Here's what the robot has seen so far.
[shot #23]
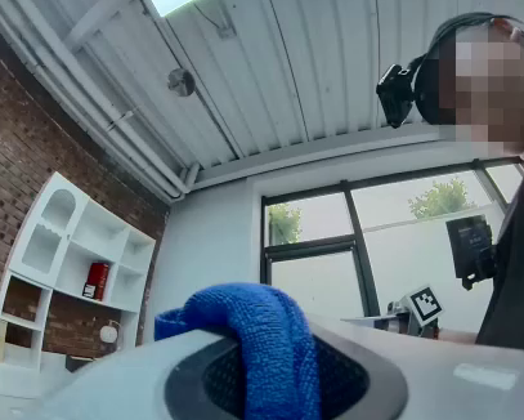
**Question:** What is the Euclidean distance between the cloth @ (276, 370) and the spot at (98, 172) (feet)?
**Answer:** Around 7.0 ft.

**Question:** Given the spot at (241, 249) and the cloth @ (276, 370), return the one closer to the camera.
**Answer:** The cloth @ (276, 370) is closer to the camera.

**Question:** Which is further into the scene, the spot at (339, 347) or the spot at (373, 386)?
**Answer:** the spot at (339, 347)

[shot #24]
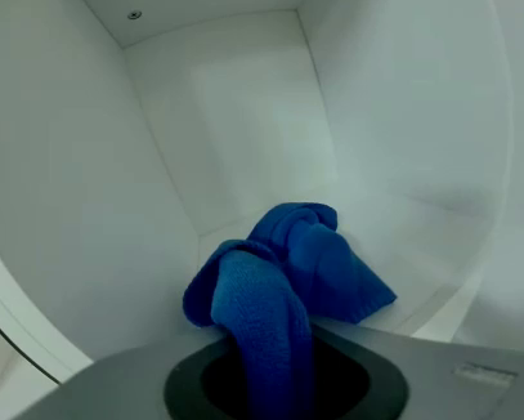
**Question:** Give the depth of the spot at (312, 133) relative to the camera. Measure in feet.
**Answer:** It's roughly 1.0 ft from the lens.

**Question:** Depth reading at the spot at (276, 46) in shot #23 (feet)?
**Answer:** Roughly 4.1 ft.

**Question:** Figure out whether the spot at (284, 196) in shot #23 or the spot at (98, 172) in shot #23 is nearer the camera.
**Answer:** The spot at (98, 172) in shot #23 is in front.

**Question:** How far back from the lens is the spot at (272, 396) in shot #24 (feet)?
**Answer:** I'd say 0.2 ft.

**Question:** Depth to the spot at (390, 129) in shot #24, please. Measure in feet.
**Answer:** I'd estimate 0.6 ft.

